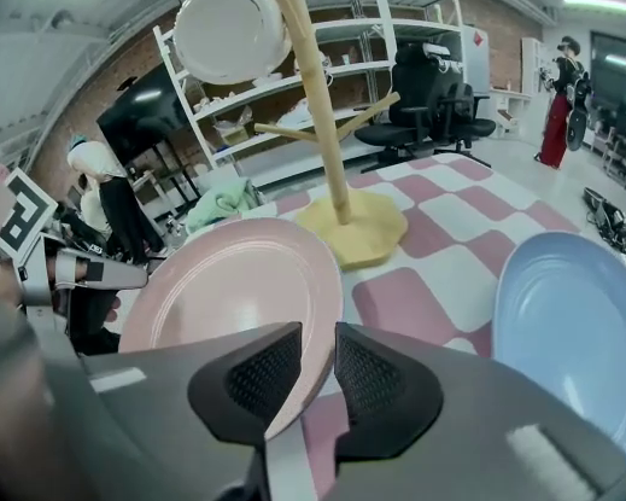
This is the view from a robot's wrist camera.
pixel of the pink plate: (232, 289)
